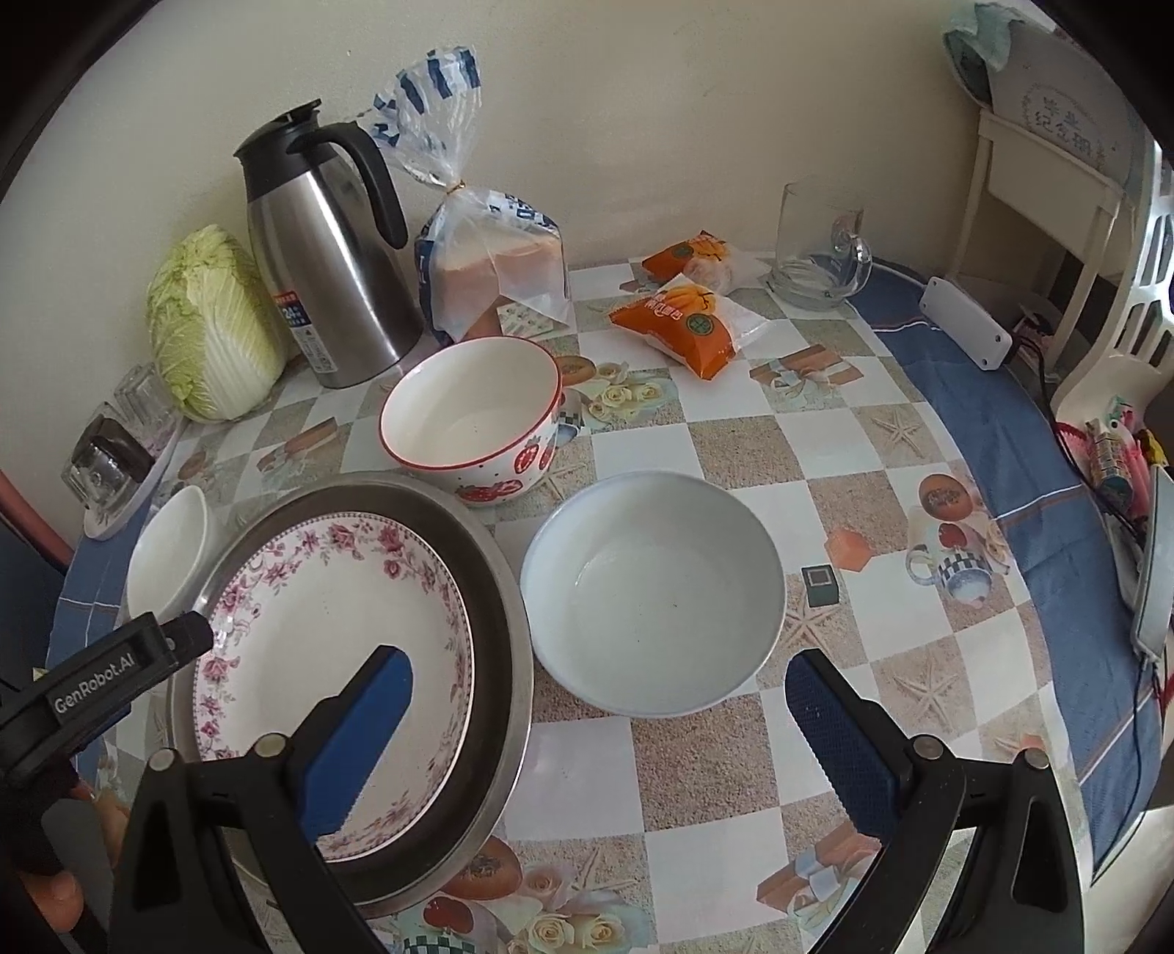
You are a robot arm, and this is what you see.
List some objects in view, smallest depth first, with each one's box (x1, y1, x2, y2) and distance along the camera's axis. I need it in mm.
1. round metal tray: [168, 472, 533, 918], 120 mm
2. floral plate: [193, 511, 474, 862], 213 mm
3. white bowl: [521, 472, 786, 718], 222 mm
4. bagged bread loaf: [360, 47, 572, 343], 288 mm
5. orange snack package: [609, 275, 768, 380], 306 mm
6. red rimmed bowl: [379, 337, 562, 506], 312 mm
7. clear glass mug: [765, 176, 872, 310], 348 mm
8. orange snack package: [641, 230, 768, 294], 363 mm

